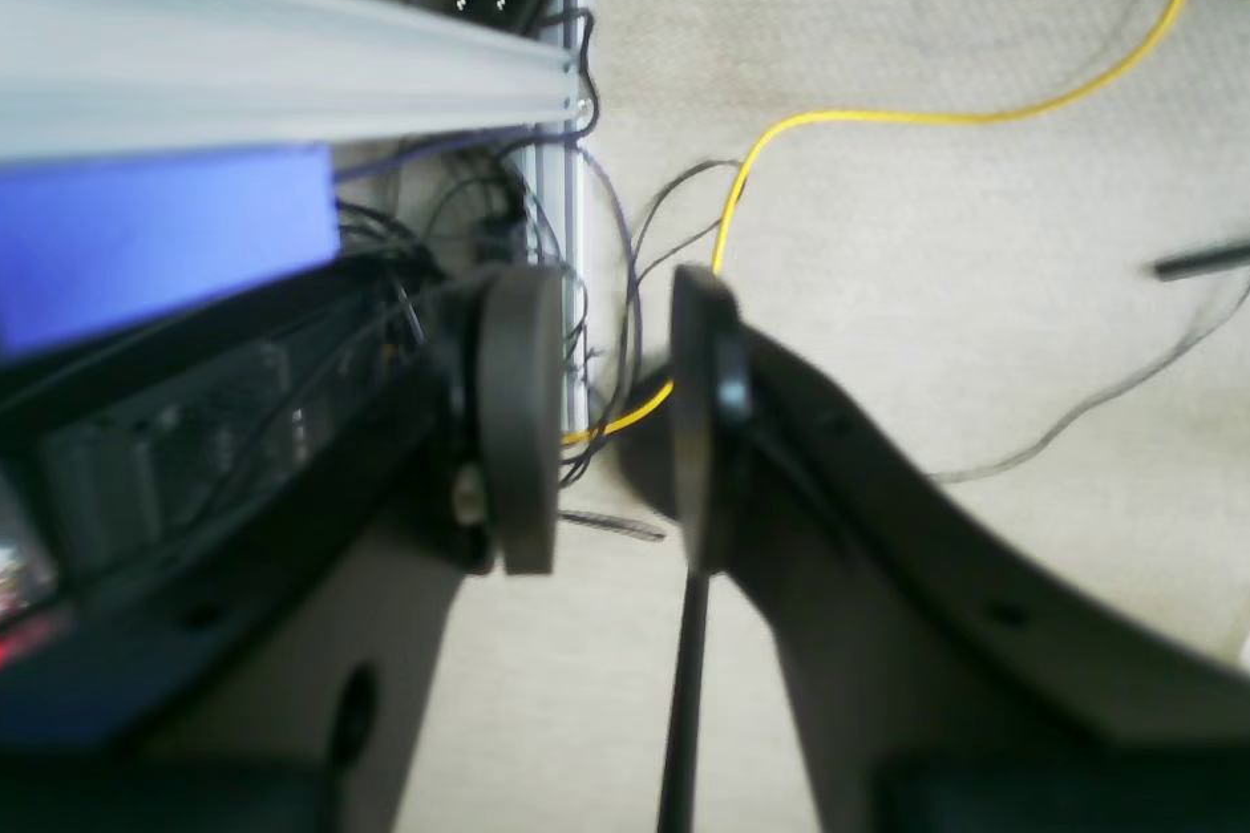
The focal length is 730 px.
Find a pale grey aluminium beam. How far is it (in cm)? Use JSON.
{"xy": [160, 49], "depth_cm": 21.6}
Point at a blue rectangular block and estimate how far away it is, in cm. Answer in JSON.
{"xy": [53, 242], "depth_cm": 17.6}
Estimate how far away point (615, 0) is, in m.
0.724
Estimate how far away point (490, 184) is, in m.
0.787
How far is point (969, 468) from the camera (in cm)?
82.0
